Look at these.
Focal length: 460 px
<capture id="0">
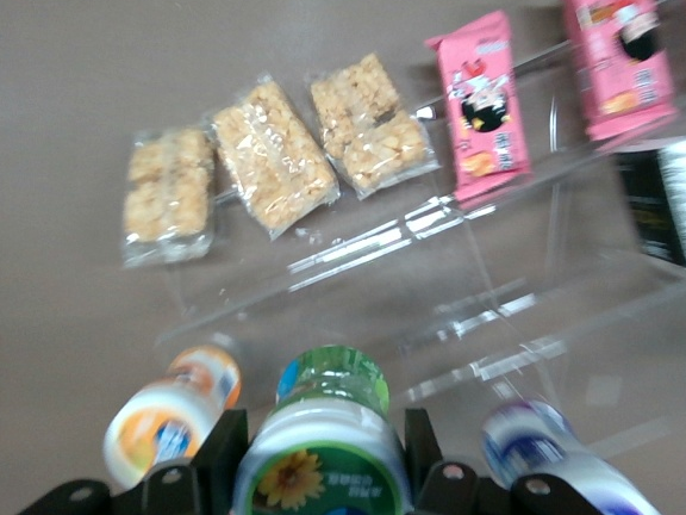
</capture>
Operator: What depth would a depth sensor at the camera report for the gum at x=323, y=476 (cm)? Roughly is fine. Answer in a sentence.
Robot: The scene depth at the gum at x=323, y=476 is 13 cm.
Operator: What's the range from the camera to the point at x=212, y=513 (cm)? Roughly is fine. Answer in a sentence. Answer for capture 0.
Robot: The distance from the camera to the point at x=212, y=513 is 11 cm.
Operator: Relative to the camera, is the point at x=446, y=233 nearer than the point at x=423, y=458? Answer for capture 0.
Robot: nope
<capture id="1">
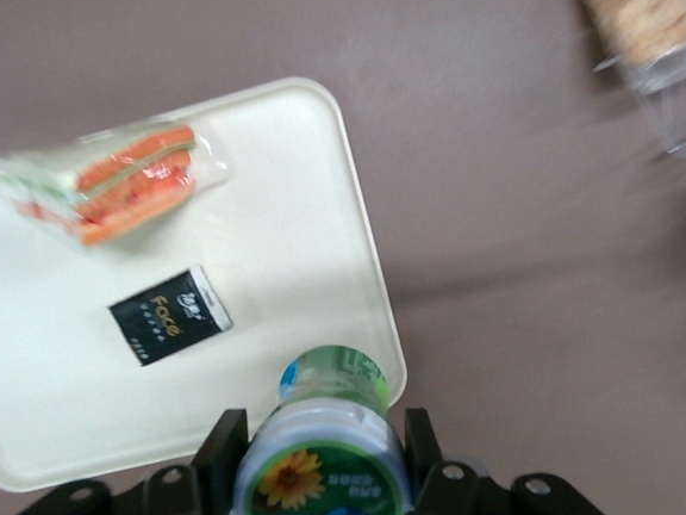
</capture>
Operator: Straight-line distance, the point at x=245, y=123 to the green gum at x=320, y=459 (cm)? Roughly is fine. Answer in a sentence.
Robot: Measured in 3D, the distance from the point at x=245, y=123 to the green gum at x=320, y=459 is 28 cm.
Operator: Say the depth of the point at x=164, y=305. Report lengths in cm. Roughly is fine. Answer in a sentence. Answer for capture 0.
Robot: Looking through the camera, the point at x=164, y=305 is about 41 cm away.
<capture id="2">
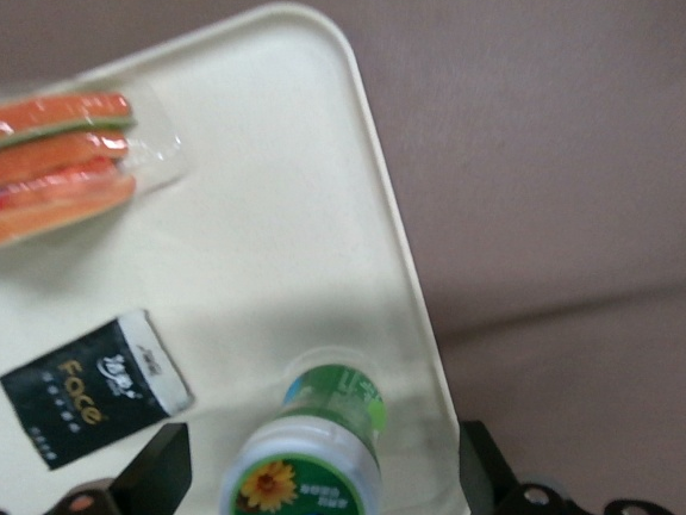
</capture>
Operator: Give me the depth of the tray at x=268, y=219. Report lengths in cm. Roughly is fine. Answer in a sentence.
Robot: Measured from the camera, the tray at x=268, y=219 is 23 cm away.
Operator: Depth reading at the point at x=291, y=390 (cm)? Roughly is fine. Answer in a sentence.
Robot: The point at x=291, y=390 is at a depth of 21 cm.
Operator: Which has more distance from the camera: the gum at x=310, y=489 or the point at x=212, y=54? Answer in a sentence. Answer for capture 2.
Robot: Given the point at x=212, y=54 and the gum at x=310, y=489, the farther one from the lens is the point at x=212, y=54.
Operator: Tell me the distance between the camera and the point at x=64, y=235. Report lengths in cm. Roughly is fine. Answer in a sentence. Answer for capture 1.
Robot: The picture puts the point at x=64, y=235 at a depth of 37 cm.
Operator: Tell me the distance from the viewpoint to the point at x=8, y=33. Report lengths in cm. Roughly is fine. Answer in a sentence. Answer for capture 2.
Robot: Measured from the camera, the point at x=8, y=33 is 24 cm away.
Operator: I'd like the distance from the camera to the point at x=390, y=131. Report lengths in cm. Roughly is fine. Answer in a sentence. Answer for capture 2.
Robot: The point at x=390, y=131 has a depth from the camera of 21 cm.
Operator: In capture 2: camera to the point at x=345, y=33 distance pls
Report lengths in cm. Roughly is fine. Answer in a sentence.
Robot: The estimated depth of the point at x=345, y=33 from the camera is 21 cm.
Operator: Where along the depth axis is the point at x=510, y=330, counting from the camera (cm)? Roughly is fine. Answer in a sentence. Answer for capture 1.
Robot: Looking through the camera, the point at x=510, y=330 is about 37 cm away.
